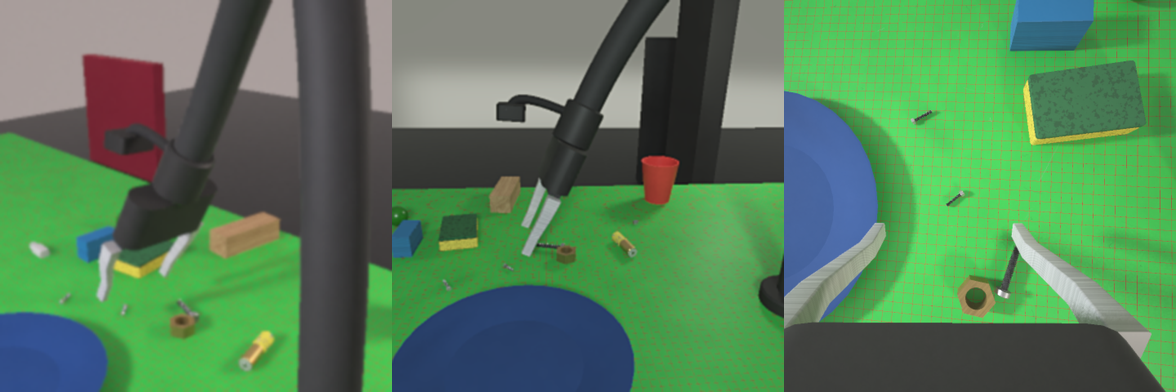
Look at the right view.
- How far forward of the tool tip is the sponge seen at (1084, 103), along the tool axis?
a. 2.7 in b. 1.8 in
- a. 2.7 in
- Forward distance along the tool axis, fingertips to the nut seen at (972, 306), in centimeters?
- 0.6 cm.
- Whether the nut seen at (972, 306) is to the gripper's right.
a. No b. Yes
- b. Yes
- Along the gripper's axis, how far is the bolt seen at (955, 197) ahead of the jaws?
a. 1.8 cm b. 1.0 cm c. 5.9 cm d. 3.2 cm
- c. 5.9 cm
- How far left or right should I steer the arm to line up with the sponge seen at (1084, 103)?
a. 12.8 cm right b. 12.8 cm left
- a. 12.8 cm right
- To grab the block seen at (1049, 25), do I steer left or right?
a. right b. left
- a. right
